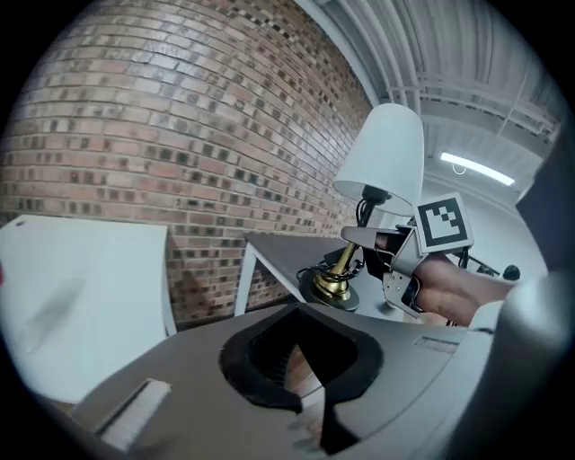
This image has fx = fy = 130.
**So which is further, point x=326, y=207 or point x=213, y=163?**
Point x=326, y=207

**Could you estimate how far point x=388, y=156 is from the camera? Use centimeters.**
15.0 cm

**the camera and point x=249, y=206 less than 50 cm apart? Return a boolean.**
False

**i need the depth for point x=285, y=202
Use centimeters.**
85.1 cm

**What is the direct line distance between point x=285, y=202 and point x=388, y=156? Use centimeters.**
72.6 cm

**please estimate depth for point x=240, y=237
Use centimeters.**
73.3 cm

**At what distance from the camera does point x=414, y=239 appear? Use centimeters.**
12.8 cm

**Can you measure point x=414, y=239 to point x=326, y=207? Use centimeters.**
108.4 cm

